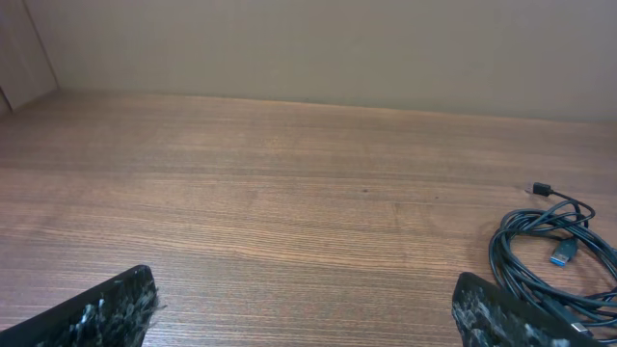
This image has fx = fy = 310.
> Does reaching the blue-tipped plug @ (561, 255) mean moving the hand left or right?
Going by the photo, right.
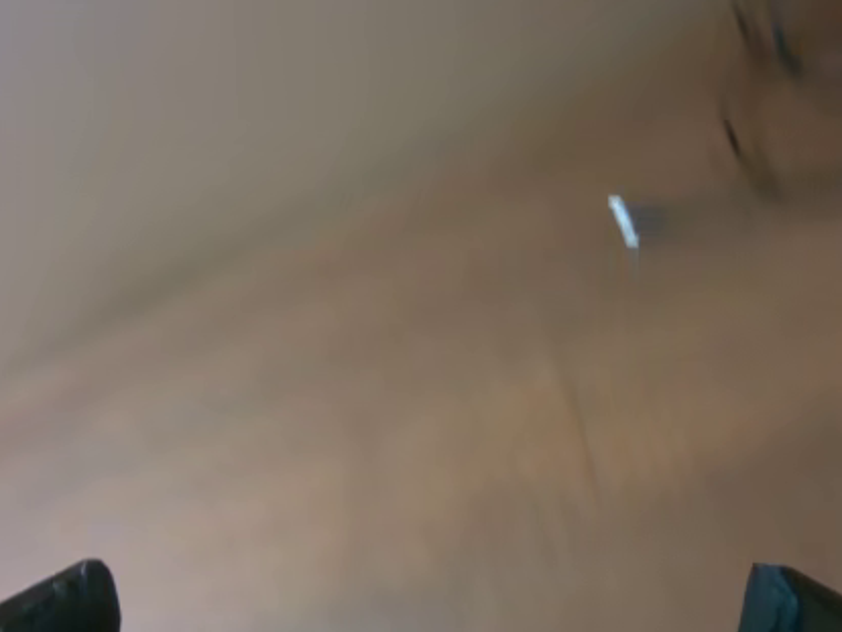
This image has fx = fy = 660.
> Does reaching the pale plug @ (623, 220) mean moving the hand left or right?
Going by the photo, right.
